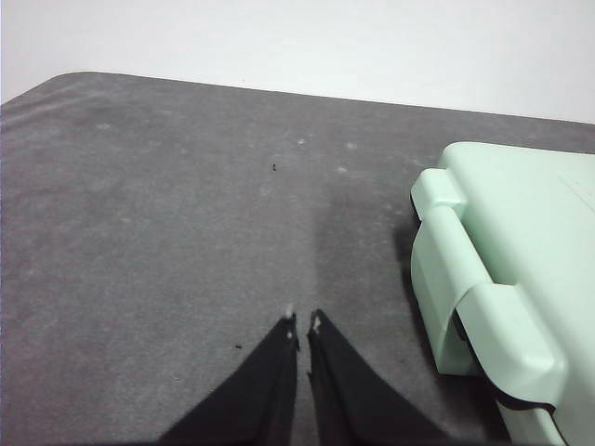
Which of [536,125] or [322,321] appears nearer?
[322,321]

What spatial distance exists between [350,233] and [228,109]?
0.320 meters

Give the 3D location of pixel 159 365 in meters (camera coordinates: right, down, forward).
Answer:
(-0.081, 0.080, 0.238)

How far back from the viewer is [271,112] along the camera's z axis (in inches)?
23.69

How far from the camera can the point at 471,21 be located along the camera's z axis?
0.632m

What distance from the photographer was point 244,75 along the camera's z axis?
0.676 metres

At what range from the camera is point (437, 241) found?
251mm

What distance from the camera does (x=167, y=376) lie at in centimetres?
23.2

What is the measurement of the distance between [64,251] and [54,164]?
145 mm

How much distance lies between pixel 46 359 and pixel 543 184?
1.048ft

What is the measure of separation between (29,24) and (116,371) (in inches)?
24.77

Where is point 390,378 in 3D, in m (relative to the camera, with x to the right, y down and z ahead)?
(0.050, 0.090, 0.246)

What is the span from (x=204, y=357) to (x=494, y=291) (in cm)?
16.0

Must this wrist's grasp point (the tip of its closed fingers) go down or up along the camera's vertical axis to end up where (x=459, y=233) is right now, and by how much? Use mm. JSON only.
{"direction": "up", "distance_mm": 24}

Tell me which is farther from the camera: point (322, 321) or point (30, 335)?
point (30, 335)

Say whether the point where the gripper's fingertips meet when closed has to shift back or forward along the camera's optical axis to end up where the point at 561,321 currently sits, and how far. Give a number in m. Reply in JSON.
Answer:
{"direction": "forward", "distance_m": 0.054}

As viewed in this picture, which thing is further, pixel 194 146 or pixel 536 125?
pixel 536 125

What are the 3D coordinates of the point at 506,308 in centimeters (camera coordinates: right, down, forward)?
(9.1, 3.8, 19.1)

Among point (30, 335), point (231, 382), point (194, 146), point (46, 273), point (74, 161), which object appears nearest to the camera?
point (231, 382)

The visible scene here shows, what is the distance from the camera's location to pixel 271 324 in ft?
0.890

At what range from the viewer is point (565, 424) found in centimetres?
16.3

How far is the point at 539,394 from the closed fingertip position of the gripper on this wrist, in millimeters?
112

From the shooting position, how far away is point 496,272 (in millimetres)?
222

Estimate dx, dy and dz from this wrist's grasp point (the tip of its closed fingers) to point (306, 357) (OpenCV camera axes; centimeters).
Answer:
(0.0, 5.1, 13.1)

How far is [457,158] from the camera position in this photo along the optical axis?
31.1 cm

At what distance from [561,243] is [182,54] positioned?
0.607 meters

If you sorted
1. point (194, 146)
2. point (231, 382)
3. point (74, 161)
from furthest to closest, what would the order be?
point (194, 146) → point (74, 161) → point (231, 382)
